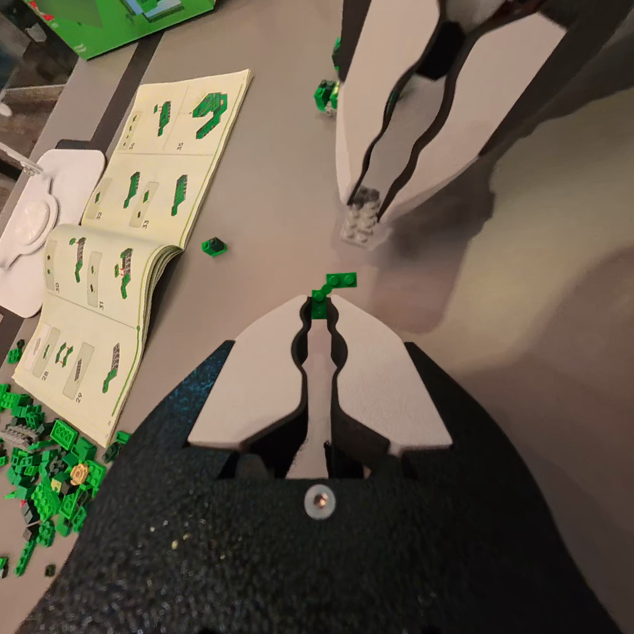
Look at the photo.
Q1. In this picture, how far from the camera is the spot at <83, 129>?
A1. approximately 37.6 centimeters

Q2. Less than 40 centimeters from the camera: is that where the spot at <139, 394> is? True or false?
A2. true

Q3. quick check: the spot at <185, 318> or the spot at <61, 350> closer to cam?
A3. the spot at <185, 318>

Q4. How far off is the spot at <8, 563> from whoever took this picture?
A4. approximately 24.8 centimeters

Q5. how far between the spot at <139, 394> and the spot at <471, 213>
A5. approximately 30.2 centimeters

Q6. Tell me the distance between the spot at <8, 563> and the spot at <156, 619>.
A6. approximately 38.7 centimeters

Q7. Compute the depth of the spot at <156, 619> in camera coordinates.
A7. approximately 3.7 centimeters

